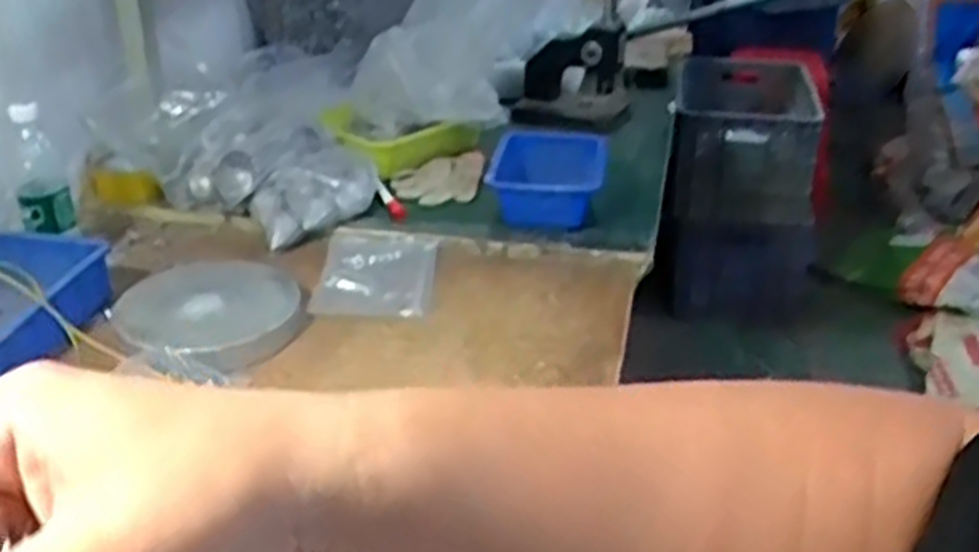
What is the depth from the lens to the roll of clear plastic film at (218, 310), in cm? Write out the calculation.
Opposite edges: (128, 289), (296, 333)
True size across the view ≈ 20.6 cm
Size in the image = √((296 - 128)² + (333 - 289)²) = 174 px
Focal length ≈ 1000 px
Depth = focal length × true size / size in the image = 1000 × 20.6 / 174 = 118.4 cm
